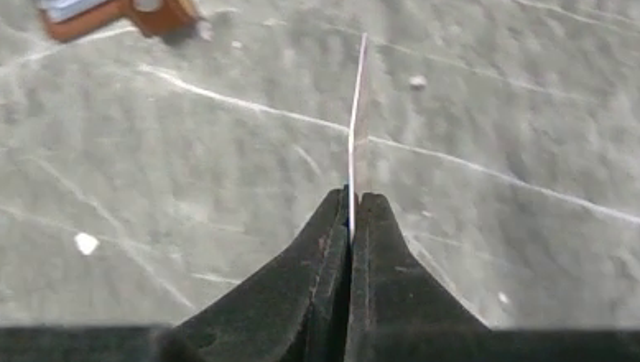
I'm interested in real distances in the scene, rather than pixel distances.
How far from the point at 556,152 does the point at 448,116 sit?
4.9cm

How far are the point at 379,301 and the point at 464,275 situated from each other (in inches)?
8.81

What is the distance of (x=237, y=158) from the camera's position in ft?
1.030

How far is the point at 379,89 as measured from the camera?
0.304 metres

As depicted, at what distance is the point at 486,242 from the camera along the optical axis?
0.992ft

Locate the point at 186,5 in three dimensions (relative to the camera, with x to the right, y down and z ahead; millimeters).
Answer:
(-57, -76, 309)

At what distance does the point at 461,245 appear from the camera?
30.4 cm

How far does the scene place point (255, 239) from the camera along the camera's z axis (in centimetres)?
31.5

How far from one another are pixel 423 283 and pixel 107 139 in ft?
0.826

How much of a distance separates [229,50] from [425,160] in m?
0.097

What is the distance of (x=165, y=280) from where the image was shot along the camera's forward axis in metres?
0.322

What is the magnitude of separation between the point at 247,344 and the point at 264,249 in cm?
23.9

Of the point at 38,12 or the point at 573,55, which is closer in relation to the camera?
the point at 573,55

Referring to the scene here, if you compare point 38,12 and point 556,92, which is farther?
point 38,12

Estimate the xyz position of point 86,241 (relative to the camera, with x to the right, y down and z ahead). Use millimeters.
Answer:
(-101, 26, 325)

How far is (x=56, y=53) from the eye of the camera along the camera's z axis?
0.322m

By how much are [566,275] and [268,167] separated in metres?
0.135

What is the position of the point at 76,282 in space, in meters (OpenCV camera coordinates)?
(-0.106, 0.044, 0.327)

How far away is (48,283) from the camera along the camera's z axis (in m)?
0.329

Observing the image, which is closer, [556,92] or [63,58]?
[556,92]

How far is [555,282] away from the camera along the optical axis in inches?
11.79
